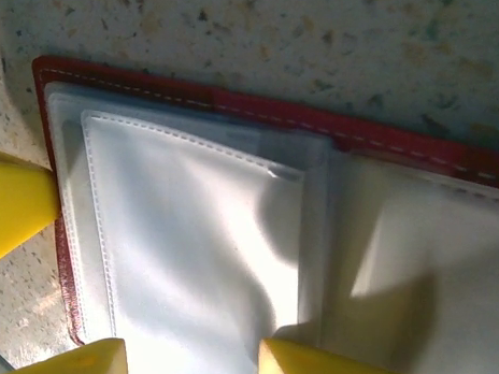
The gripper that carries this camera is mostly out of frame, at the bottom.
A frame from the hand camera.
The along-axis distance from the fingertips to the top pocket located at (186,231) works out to 1.6 cm.
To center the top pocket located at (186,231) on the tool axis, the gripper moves 0.2 cm left and 2.3 cm up.
